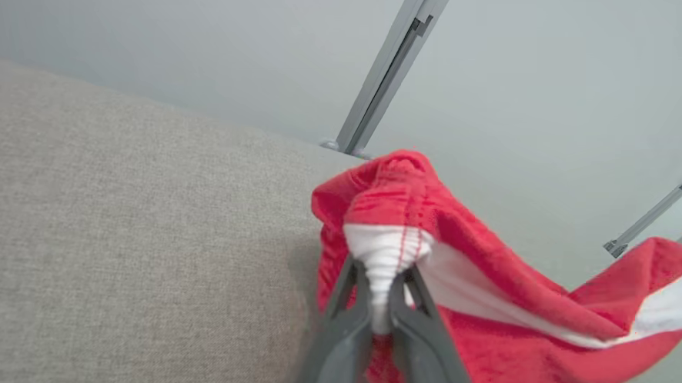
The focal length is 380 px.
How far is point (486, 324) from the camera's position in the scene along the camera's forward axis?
0.13 meters

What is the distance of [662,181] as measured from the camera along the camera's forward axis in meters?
0.95

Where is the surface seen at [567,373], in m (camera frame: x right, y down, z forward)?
(0.088, 0.072, 0.136)

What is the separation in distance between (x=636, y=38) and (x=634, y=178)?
0.43 meters

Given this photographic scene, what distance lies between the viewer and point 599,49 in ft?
2.21

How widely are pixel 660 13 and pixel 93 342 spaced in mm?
933

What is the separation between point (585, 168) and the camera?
2.863 feet

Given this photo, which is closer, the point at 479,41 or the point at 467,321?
the point at 467,321

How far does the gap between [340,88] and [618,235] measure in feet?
3.34

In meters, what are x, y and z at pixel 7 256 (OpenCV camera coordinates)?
(-0.141, 0.028, 0.172)

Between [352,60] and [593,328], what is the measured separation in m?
0.55

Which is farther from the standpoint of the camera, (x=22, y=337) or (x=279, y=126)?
(x=279, y=126)

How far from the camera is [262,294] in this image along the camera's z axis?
20.8 cm

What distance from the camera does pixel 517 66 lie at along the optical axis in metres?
0.67

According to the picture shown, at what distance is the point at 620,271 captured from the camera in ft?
0.66

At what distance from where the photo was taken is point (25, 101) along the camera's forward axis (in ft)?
0.86

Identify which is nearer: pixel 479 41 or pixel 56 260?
pixel 56 260

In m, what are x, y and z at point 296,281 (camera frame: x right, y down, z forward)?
(-0.025, 0.053, 0.225)

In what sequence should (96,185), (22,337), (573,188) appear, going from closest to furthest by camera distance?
(22,337) < (96,185) < (573,188)

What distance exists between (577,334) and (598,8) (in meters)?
0.71

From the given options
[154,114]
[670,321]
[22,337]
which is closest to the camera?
[22,337]

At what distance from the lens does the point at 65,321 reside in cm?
16.0

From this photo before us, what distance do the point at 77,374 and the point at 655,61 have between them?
0.98m
